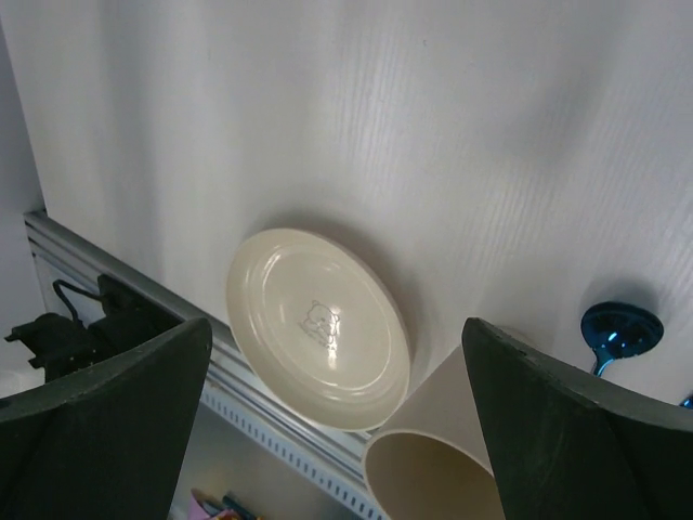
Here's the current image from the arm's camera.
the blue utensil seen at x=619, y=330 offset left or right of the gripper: Right 156 millimeters.
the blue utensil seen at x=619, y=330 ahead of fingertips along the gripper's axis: 40 millimeters.
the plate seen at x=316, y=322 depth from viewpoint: 393 millimeters.
